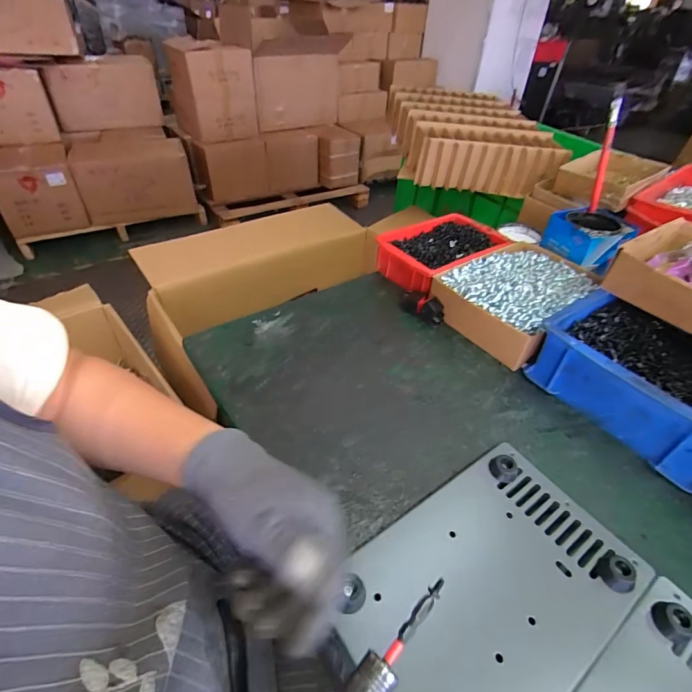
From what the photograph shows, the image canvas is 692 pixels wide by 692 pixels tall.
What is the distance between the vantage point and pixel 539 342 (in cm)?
47.4

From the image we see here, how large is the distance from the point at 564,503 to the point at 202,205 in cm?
235.6

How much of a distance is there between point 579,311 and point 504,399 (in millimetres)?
138

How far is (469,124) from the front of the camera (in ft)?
3.069

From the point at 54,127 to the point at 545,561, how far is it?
2708mm

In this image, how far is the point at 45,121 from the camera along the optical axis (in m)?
2.006

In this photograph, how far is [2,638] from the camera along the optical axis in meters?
0.171

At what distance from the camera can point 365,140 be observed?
2.605 metres

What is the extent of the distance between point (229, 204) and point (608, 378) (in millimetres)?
2312

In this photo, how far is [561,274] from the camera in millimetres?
585

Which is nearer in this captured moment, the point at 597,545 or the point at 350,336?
the point at 597,545

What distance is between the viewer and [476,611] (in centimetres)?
28.9

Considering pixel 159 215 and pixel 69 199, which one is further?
pixel 159 215

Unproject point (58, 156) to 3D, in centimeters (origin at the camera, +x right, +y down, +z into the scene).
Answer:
(-154.7, -101.8, 213.4)

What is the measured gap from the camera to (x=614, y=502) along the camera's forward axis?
371mm

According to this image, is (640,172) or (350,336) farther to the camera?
(640,172)

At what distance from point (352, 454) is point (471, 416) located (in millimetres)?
142

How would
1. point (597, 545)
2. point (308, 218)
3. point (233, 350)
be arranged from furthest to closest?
point (308, 218)
point (233, 350)
point (597, 545)

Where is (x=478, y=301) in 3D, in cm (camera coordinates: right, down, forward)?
(16.9, -5.7, 50.8)

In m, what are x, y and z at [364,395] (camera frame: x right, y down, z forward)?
(0.022, 0.056, 0.452)

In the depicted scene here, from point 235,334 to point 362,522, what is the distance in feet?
0.962

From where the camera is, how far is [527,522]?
34.1 centimetres

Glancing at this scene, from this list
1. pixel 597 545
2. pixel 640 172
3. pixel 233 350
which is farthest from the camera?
pixel 640 172
